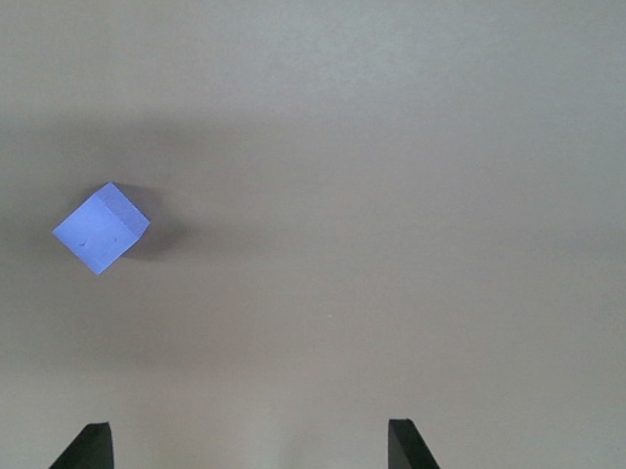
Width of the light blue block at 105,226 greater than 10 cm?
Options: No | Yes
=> No
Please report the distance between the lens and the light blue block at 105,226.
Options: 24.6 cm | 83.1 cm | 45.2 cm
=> 45.2 cm
